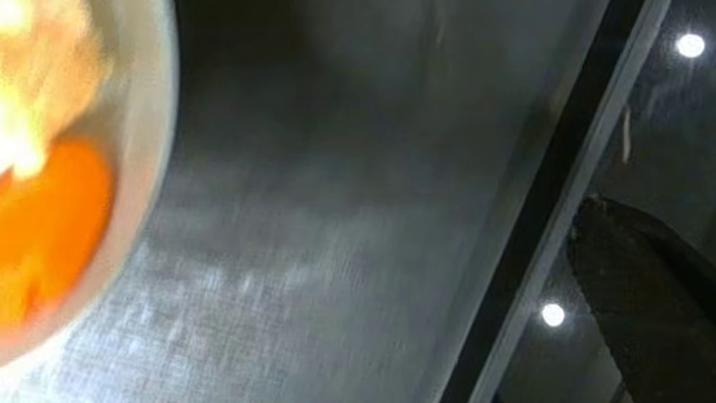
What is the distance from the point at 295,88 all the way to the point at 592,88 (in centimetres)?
6.2

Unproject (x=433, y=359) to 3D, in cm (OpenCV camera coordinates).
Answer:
(1.6, 3.6, 19.1)

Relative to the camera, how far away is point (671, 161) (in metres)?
0.193

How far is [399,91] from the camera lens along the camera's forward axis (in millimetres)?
173

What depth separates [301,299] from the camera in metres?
0.182

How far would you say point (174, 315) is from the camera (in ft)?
0.589

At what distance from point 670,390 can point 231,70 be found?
0.335 feet

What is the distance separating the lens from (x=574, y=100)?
7.24 inches

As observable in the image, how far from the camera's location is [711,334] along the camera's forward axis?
3.84 inches

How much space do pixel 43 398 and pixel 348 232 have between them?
0.263 ft

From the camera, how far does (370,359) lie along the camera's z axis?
0.188m

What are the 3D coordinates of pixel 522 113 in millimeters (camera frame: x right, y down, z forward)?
(32, -18, 180)

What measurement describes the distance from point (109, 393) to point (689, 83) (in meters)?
0.142

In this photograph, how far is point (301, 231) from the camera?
0.177 metres

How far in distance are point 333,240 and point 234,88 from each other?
0.125 ft

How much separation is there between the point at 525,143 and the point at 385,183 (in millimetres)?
30

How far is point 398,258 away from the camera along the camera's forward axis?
18.2cm

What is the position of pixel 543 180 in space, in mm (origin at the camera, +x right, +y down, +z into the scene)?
(38, -4, 187)
